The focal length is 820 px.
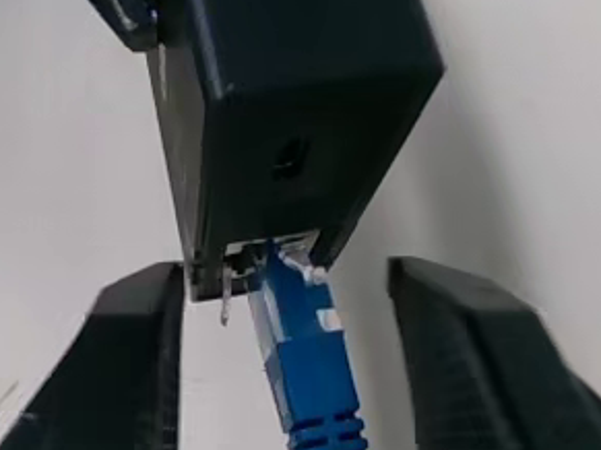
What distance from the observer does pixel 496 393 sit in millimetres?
71

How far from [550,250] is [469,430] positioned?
0.527ft

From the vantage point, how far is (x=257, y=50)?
78mm

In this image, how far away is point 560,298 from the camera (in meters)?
0.22

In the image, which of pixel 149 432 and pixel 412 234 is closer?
pixel 149 432

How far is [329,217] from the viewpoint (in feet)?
0.36

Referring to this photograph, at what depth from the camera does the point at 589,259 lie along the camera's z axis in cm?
22.4

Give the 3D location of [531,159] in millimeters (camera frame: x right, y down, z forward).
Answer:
(65, -19, 240)

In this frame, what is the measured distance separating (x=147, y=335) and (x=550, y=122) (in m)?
0.20

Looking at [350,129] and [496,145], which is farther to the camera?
[496,145]

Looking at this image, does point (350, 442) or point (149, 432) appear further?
point (350, 442)

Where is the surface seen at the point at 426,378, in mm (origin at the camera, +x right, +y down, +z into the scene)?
(13, 16, 88)

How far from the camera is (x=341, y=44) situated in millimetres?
80

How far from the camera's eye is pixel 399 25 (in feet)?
0.27

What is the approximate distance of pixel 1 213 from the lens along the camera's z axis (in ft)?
0.85

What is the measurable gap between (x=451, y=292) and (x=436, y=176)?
0.16m

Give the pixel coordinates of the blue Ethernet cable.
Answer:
[308,397]
